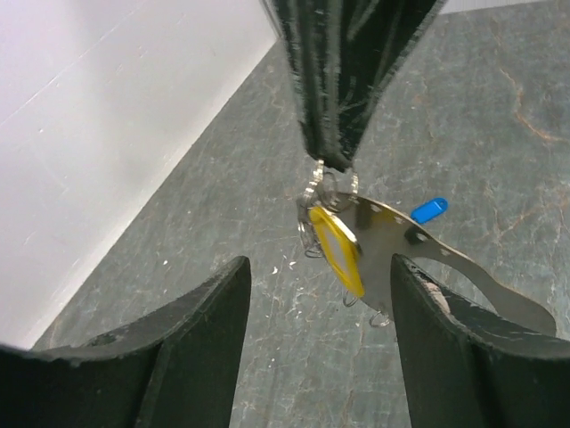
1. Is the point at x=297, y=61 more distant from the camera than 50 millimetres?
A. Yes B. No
A. Yes
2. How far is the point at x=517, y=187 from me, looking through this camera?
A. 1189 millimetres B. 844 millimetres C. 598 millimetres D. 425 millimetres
D. 425 millimetres
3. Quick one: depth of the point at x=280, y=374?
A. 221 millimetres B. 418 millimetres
B. 418 millimetres
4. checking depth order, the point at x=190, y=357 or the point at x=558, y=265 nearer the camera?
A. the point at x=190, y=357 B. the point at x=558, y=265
A. the point at x=190, y=357
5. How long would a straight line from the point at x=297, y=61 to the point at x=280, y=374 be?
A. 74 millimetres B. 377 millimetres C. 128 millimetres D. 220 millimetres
B. 377 millimetres
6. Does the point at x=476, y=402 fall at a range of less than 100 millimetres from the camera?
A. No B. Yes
B. Yes
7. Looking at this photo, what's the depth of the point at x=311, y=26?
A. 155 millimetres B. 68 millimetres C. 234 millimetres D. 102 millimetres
D. 102 millimetres
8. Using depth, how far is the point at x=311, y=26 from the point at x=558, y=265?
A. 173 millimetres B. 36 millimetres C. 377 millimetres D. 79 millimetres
C. 377 millimetres
